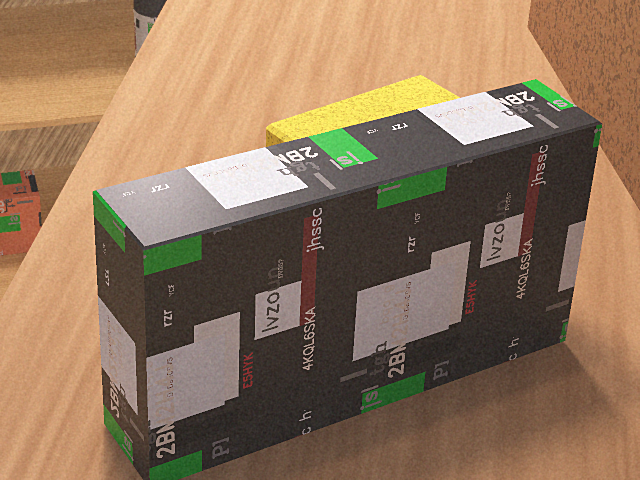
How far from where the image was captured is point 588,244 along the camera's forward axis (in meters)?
0.60

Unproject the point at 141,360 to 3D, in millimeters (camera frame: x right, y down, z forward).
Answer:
(-54, 37, 439)

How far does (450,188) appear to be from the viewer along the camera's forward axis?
46.6cm

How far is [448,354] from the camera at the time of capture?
0.51 m

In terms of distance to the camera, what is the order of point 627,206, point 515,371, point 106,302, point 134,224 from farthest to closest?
point 627,206 > point 515,371 > point 106,302 > point 134,224

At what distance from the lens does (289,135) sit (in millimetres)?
613

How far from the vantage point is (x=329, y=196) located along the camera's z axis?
441 millimetres

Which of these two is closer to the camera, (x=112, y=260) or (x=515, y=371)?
(x=112, y=260)

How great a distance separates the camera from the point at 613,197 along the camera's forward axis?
0.63m

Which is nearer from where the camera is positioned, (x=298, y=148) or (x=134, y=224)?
(x=134, y=224)

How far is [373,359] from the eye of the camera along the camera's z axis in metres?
0.49

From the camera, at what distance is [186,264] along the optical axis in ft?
1.39

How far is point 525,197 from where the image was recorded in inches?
19.19

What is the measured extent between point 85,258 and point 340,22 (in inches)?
9.95

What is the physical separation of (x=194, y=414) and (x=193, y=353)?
0.080 ft

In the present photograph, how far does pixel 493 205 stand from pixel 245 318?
0.09 meters

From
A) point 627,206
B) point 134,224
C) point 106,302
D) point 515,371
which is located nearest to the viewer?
point 134,224

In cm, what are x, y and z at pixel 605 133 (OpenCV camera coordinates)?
(13.0, -4.9, 65.9)

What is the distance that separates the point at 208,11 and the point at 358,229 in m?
0.35

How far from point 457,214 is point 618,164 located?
193mm

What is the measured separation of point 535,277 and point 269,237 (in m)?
0.12

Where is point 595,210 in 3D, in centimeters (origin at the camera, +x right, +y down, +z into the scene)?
(11.8, -1.3, 62.0)

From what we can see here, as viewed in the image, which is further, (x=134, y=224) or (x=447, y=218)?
(x=447, y=218)
